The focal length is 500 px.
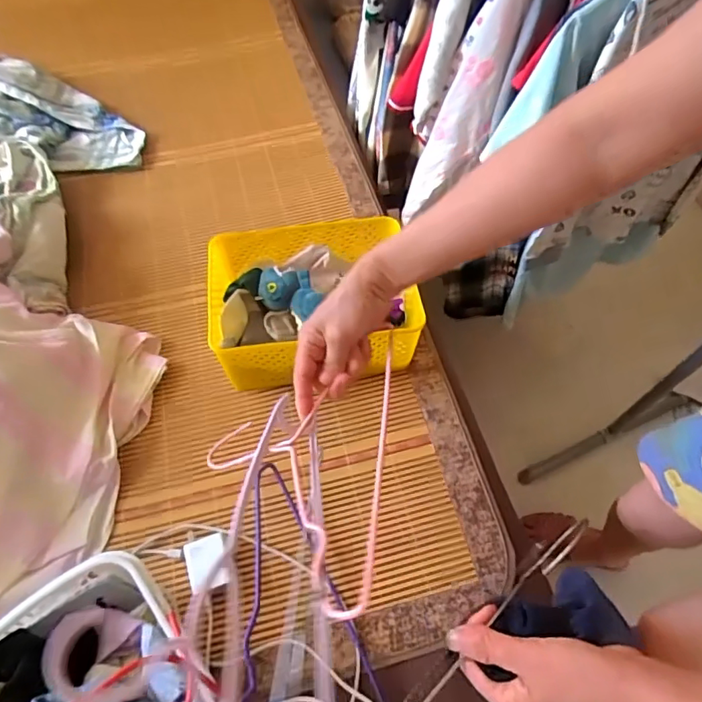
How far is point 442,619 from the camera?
574 mm

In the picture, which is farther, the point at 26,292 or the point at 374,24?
the point at 374,24

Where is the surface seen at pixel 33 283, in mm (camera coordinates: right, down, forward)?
(-459, -97, 723)

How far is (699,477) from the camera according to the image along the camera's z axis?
516 millimetres

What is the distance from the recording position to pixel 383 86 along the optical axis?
34.43 inches

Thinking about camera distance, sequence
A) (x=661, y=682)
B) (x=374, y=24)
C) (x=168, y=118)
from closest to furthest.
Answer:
(x=661, y=682) < (x=374, y=24) < (x=168, y=118)

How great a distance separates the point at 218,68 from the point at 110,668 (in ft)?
3.485

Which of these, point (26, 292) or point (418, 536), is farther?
point (26, 292)

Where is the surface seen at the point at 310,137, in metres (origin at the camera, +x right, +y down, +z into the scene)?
(-0.080, -0.426, 0.996)

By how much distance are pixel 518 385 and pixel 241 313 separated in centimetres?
93.7

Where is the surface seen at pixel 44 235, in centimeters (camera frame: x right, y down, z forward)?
(-47.5, -18.0, 77.3)

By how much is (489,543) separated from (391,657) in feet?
0.558

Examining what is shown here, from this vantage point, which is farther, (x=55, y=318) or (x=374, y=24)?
(x=374, y=24)

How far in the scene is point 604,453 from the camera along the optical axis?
3.737ft

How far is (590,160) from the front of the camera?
0.338 metres

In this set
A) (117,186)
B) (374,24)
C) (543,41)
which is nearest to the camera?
(543,41)

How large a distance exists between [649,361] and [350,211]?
3.204 ft

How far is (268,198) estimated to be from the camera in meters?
0.868

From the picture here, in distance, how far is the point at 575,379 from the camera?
1.391 m

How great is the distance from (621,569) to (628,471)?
202mm

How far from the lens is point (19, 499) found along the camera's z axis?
1.973 feet

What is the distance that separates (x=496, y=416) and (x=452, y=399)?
2.395ft

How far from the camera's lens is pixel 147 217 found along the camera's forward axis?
2.943ft
